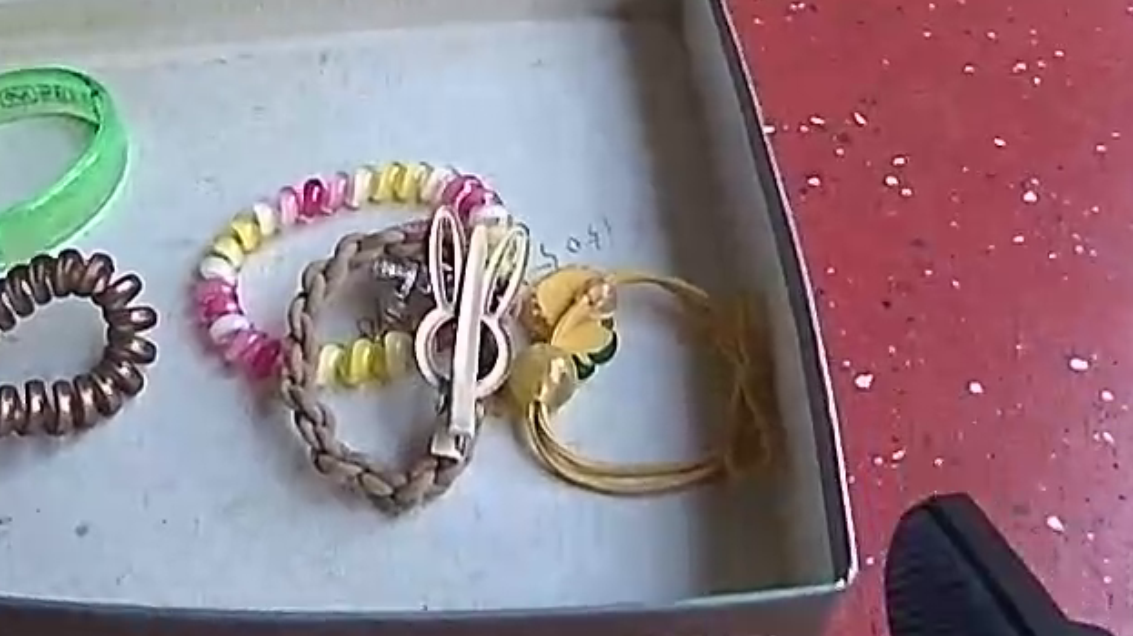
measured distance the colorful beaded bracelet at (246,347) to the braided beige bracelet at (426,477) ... 5.2 centimetres
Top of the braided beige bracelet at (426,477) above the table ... 2.3 centimetres
